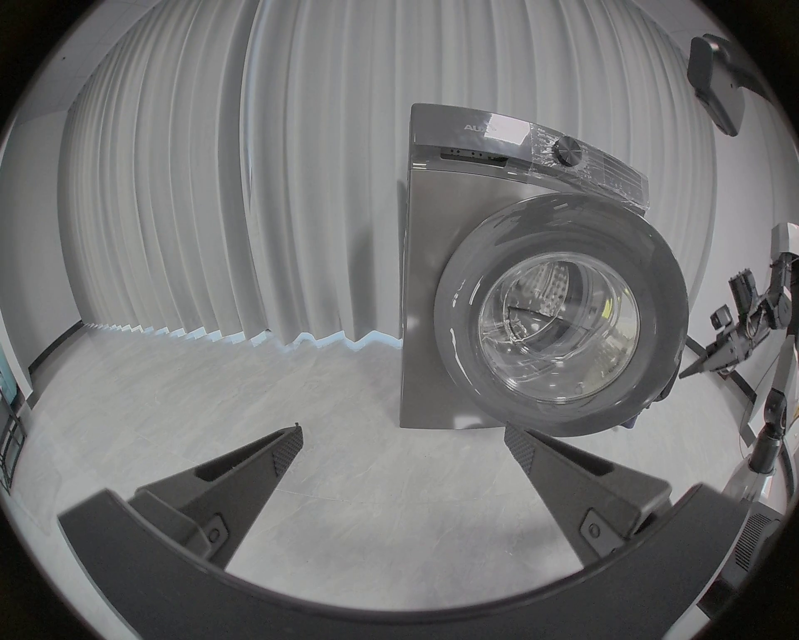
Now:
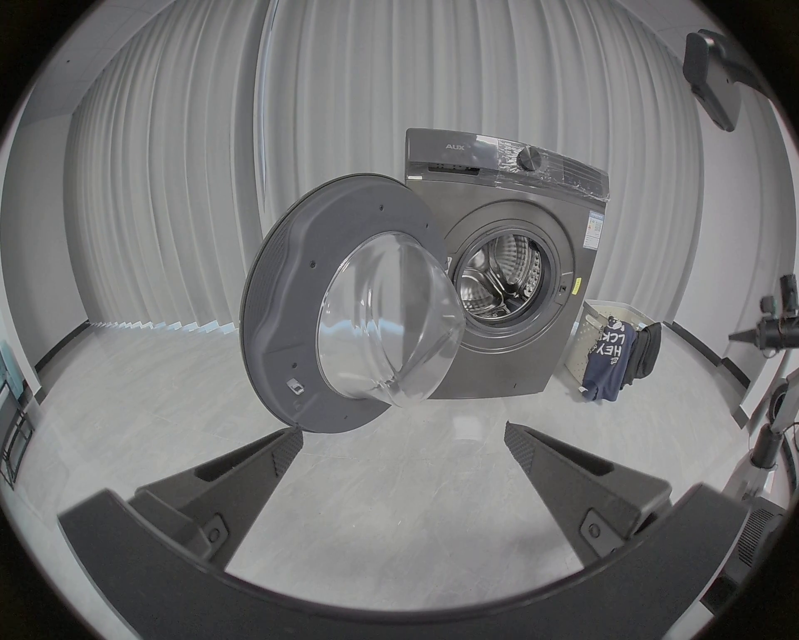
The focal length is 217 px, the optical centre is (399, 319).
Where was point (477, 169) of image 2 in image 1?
[504, 159]
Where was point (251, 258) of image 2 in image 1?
[235, 261]
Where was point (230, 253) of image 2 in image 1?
[214, 256]
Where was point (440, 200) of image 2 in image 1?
[454, 198]
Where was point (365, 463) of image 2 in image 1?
[357, 506]
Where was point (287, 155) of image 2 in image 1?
[275, 148]
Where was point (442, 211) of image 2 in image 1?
[457, 213]
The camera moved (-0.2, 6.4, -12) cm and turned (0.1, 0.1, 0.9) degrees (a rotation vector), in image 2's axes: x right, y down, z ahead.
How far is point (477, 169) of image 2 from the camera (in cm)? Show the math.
Match in image 1: (504, 159)
Lens distortion: too large to triangulate
Estimated depth: about 42.5 cm
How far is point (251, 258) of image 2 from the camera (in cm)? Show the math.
Match in image 1: (235, 261)
Lens distortion: too large to triangulate
Estimated depth: about 100.1 cm
